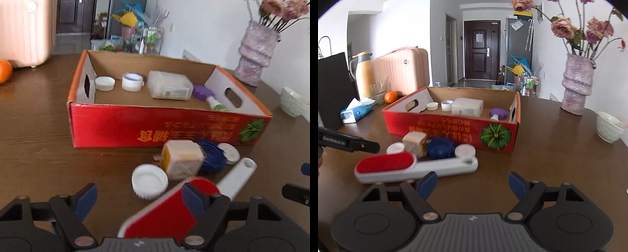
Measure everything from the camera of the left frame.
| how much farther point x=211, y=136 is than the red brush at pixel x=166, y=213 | 12.0 centimeters |
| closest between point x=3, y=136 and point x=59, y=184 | Point x=59, y=184 |
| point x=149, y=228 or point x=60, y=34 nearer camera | Point x=149, y=228 |
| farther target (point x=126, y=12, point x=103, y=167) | Point x=126, y=12 |
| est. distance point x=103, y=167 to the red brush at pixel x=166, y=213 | 10.2 centimeters |
